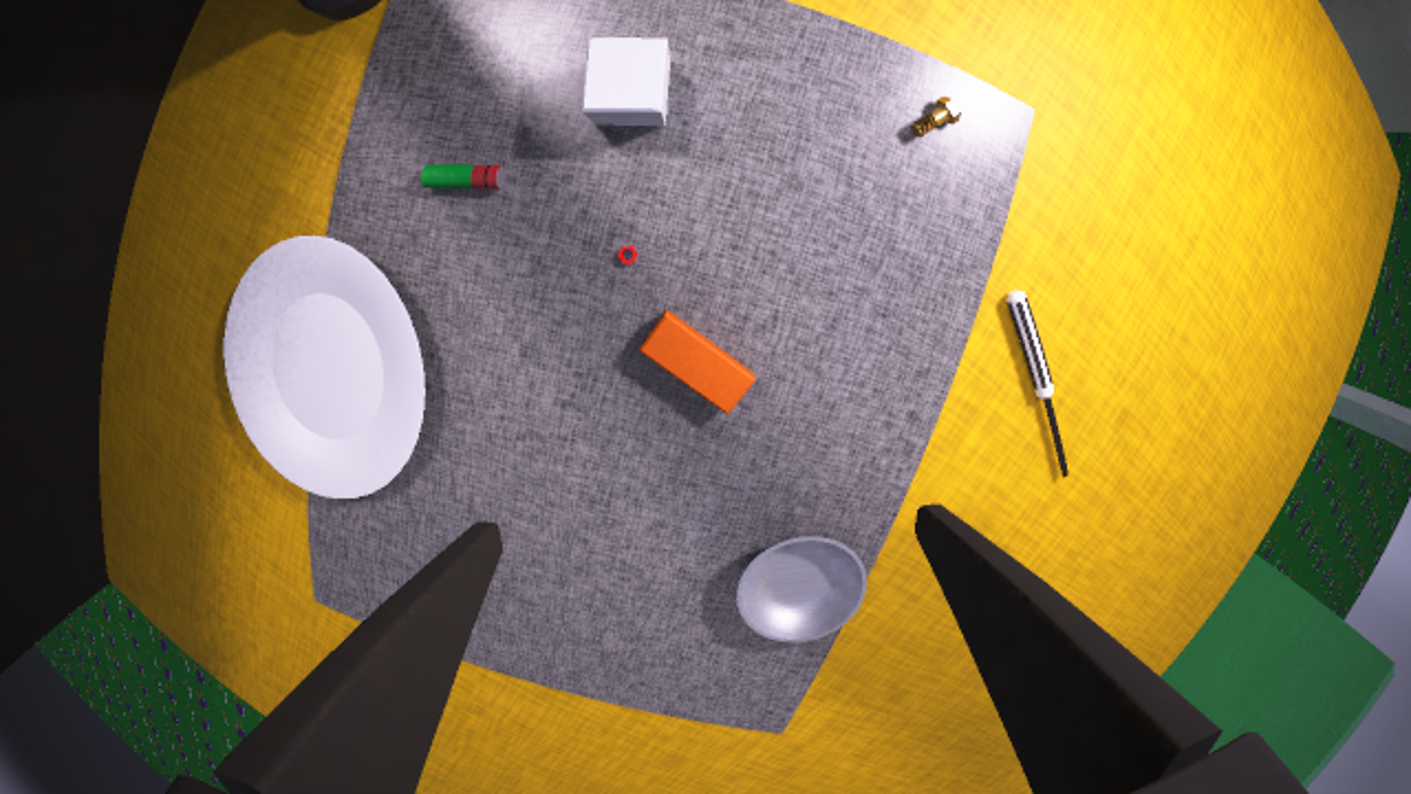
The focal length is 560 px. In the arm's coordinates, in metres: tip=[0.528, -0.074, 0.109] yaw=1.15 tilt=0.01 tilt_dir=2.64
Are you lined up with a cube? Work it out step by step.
Cube: pixel (627, 80)
Where the gripper would land: (701, 366)
Offset right in the image ≈ -0.031 m
Offset up in the image ≈ 0.158 m
Image right, in the arm's axes = (cos(yaw), sin(yaw)) = (cos(1.15), sin(1.15)) = (0.408, 0.913)
Image up, in the arm's axes = (-sin(yaw), cos(yaw)) = (-0.913, 0.408)
Move = offset right × image right + offset up × image up = -0.031 × (0.408, 0.913) + 0.158 × (-0.913, 0.408) = (-0.157, 0.036) m
Goal = tip + move = (0.528, -0.074) + (-0.157, 0.036) = (0.371, -0.038) m
Length of the move = √((-0.157)² + 0.036²) = 0.161 m
Lined up (within 0.02 m)? 0.161 ≥ 0.02, so no
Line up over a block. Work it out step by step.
Block: pixel (697, 362)
Where the gripper would land: (701, 366)
Offset right in the image ≈ -0.002 m
Offset up in the image ≈ 0.002 m
Image right, in the arm's axes = (cos(yaw), sin(yaw)) = (cos(1.15), sin(1.15)) = (0.408, 0.913)
Image up, in the arm's axes = (-sin(yaw), cos(yaw)) = (-0.913, 0.408)
Move = offset right × image right + offset up × image up = -0.002 × (0.408, 0.913) + 0.002 × (-0.913, 0.408) = (-0.003, -0.001) m
Goal = tip + move = (0.528, -0.074) + (-0.003, -0.001) = (0.525, -0.075) m
Length of the move = √((-0.003)² + (-0.001)²) = 0.003 m
Already lined up (within 0.02 m)? 0.003 < 0.02, so yes
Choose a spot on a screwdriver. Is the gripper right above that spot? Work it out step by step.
Screwdriver: pixel (1035, 362)
Where the gripper would land: (701, 366)
Offset right in the image ≈ 0.221 m
Offset up in the image ≈ -0.006 m
Image right, in the arm's axes = (cos(yaw), sin(yaw)) = (cos(1.15), sin(1.15)) = (0.408, 0.913)
Image up, in the arm's axes = (-sin(yaw), cos(yaw)) = (-0.913, 0.408)
Move = offset right × image right + offset up × image up = 0.221 × (0.408, 0.913) + (-0.006) × (-0.913, 0.408) = (0.096, 0.199) m
Goal = tip + move = (0.528, -0.074) + (0.096, 0.199) = (0.624, 0.125) m
Length of the move = √(0.096² + 0.199²) = 0.221 m
Lined up (within 0.02 m)? 0.221 ≥ 0.02, so no
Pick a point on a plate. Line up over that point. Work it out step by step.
Plate: pixel (325, 367)
Where the gripper would land: (701, 366)
Offset right in the image ≈ -0.260 m
Offset up in the image ≈ 0.012 m
Image right, in the arm's axes = (cos(yaw), sin(yaw)) = (cos(1.15), sin(1.15)) = (0.408, 0.913)
Image up, in the arm's axes = (-sin(yaw), cos(yaw)) = (-0.913, 0.408)
Move = offset right × image right + offset up × image up = -0.260 × (0.408, 0.913) + 0.012 × (-0.913, 0.408) = (-0.117, -0.232) m
Goal = tip + move = (0.528, -0.074) + (-0.117, -0.232) = (0.411, -0.306) m
Length of the move = √((-0.117)² + (-0.232)²) = 0.260 m
Already lined up (within 0.02 m)? 0.260 ≥ 0.02, so no
